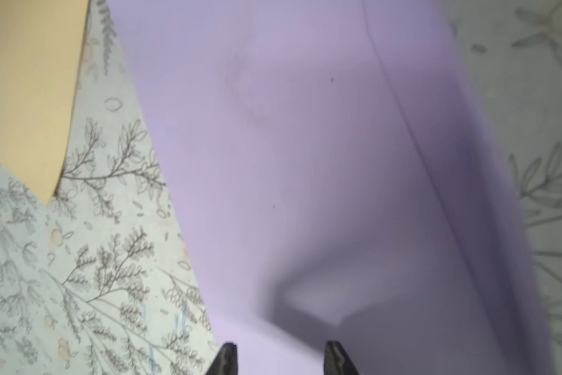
[INFO] gripper tip distance to the lilac envelope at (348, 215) (inches): 2.0
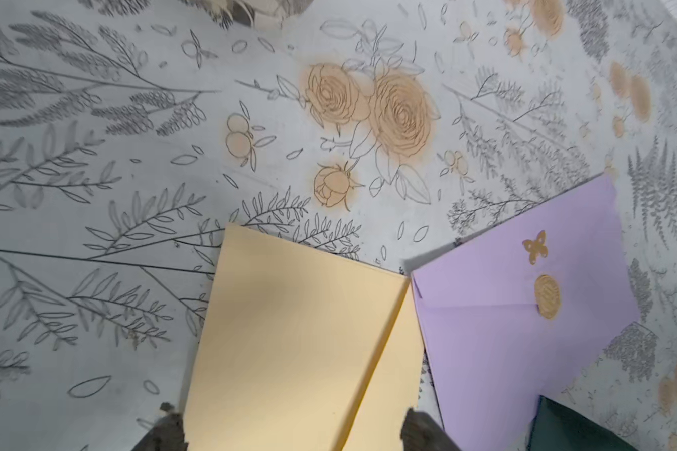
[INFO] gripper tip distance to the round gold seal at (545, 288) (inches): 8.0
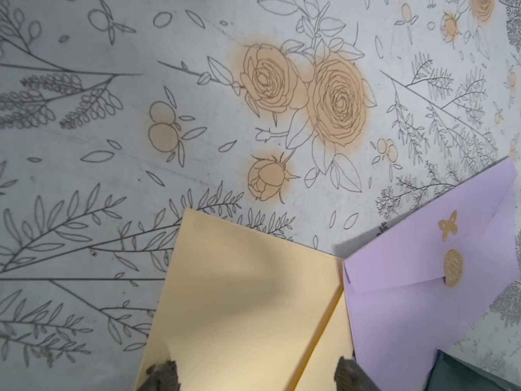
[INFO] gripper tip distance to the long cream envelope at (252, 330) (inches): 0.8
